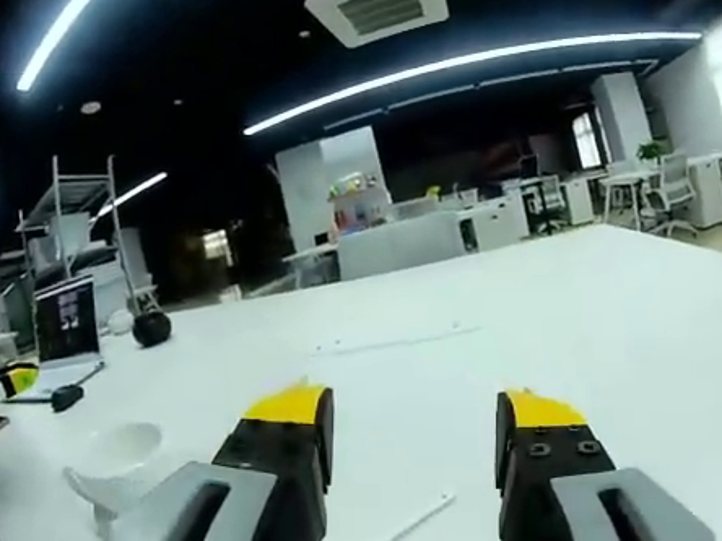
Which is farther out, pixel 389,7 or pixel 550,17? pixel 550,17
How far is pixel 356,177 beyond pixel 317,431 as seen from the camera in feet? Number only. 13.5
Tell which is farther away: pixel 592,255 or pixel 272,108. pixel 272,108
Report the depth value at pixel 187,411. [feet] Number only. 1.4
